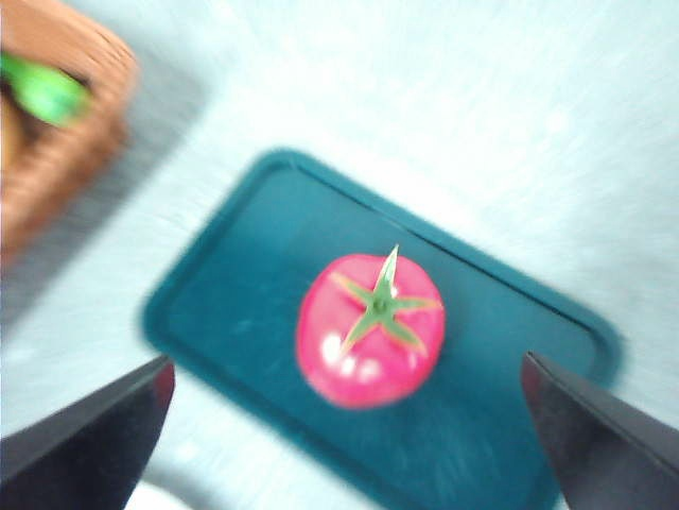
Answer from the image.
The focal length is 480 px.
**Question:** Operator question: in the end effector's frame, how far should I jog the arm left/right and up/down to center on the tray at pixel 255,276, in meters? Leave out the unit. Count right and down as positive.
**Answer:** [-0.060, 0.053]

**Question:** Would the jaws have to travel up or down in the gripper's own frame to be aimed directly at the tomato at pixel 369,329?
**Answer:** down

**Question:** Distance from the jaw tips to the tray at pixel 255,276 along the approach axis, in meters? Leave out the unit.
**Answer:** 0.176

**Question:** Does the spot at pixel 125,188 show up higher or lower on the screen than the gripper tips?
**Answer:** higher

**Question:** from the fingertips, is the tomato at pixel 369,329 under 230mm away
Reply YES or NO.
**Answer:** YES

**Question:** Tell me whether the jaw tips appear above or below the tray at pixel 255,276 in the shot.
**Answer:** below

